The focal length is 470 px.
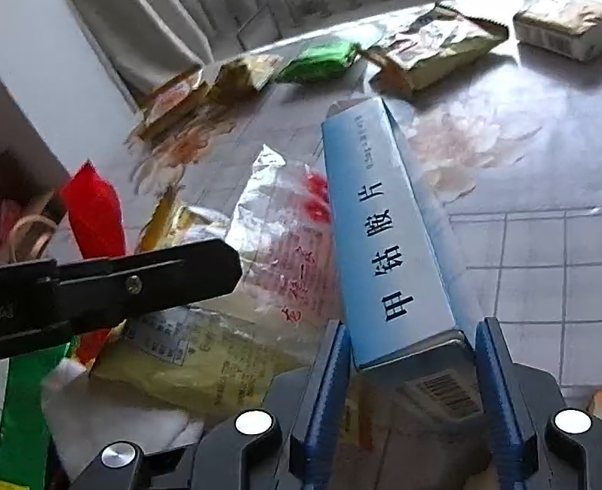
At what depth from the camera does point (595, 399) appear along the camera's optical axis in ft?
0.45

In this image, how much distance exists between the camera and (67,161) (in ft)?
3.37

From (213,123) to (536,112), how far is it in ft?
1.02

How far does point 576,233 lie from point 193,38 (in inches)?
56.78

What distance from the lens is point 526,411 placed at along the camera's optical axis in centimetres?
7.5

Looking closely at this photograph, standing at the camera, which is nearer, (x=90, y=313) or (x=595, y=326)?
(x=90, y=313)

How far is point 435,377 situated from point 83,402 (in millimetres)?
124

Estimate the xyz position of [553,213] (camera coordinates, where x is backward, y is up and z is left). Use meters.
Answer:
(-0.198, 0.015, -0.121)

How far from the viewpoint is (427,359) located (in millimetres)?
110

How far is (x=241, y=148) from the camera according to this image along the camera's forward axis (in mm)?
384

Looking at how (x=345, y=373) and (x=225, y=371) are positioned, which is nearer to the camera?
(x=345, y=373)

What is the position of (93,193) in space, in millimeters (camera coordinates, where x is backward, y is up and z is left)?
(-229, 25, 113)

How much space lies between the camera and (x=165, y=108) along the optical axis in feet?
1.67

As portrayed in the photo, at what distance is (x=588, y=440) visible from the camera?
6.2 centimetres

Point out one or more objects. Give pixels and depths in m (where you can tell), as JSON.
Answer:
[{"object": "clear plastic wrapper", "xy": [285, 223]}, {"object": "long light-blue cardboard medicine box", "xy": [387, 246], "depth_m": 0.138}]

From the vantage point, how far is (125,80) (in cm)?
119.3

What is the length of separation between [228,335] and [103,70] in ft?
3.90

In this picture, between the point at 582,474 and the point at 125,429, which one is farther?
the point at 125,429
